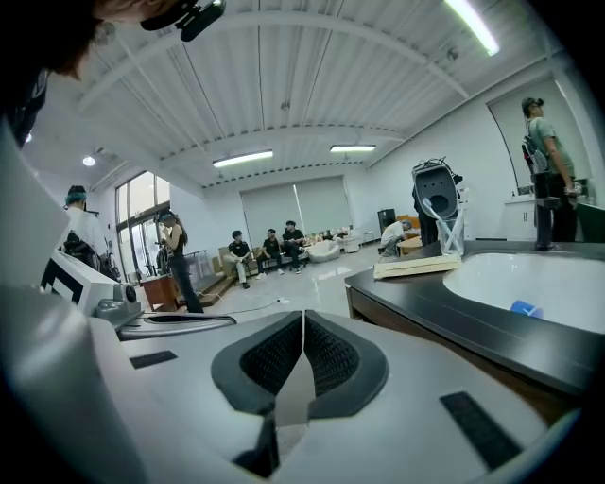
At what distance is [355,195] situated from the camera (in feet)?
14.893

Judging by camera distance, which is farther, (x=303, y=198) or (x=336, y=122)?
(x=303, y=198)

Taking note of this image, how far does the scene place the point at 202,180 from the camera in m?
3.201

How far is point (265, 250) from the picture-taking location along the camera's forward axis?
3736 millimetres

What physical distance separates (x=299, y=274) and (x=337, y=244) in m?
1.598

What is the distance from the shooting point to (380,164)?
3.955m

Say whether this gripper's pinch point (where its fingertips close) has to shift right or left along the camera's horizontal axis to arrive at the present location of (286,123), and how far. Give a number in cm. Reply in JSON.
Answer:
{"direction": "left", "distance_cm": 29.1}

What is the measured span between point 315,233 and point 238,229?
2383 millimetres

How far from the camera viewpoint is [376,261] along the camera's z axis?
9.095 feet

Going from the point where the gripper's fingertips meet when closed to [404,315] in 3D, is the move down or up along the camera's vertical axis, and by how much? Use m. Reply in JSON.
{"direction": "down", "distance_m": 0.066}

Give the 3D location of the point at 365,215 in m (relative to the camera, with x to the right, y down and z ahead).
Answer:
(2.108, -0.932, 4.595)

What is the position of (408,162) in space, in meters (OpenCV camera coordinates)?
(2.762, -2.109, 2.947)

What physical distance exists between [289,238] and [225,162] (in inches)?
93.46

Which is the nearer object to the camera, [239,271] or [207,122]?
[207,122]

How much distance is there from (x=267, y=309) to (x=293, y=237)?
7.305 ft

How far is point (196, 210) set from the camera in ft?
11.286

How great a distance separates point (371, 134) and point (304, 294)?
11.596 feet

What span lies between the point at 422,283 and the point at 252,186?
4.532 metres

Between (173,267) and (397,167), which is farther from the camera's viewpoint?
(397,167)

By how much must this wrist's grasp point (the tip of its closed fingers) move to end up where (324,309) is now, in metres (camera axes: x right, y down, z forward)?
(0.266, 0.774, 1.538)

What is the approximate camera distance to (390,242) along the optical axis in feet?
8.767

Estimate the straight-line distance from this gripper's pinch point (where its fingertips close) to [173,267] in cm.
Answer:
222.2

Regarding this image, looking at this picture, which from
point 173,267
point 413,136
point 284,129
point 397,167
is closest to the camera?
point 173,267

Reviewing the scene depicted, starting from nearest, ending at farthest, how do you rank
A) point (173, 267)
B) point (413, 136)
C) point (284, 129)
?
point (173, 267)
point (284, 129)
point (413, 136)

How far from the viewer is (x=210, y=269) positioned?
149.87 inches

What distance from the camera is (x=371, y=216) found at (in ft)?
15.125

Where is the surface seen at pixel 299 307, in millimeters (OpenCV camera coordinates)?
(-60, 886, 1827)
